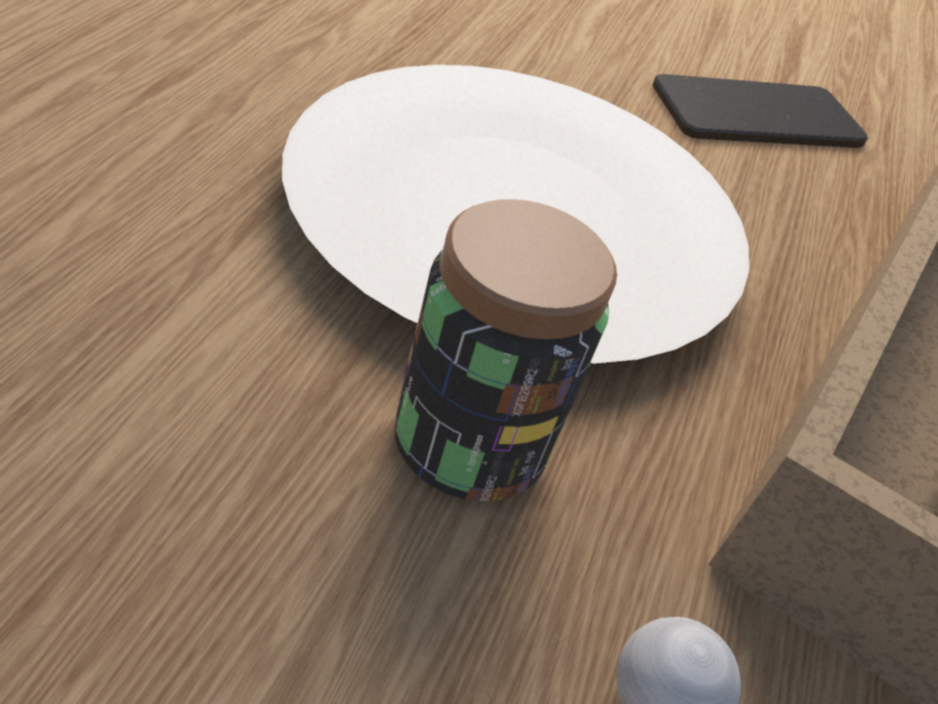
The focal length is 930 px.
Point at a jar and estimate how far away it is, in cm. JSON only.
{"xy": [501, 346], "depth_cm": 32.3}
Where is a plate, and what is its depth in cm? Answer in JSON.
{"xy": [516, 142], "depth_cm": 58.6}
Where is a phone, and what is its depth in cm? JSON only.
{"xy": [757, 111], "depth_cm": 67.5}
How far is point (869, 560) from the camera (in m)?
0.344
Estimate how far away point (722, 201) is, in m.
0.557
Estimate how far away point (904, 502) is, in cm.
33.7
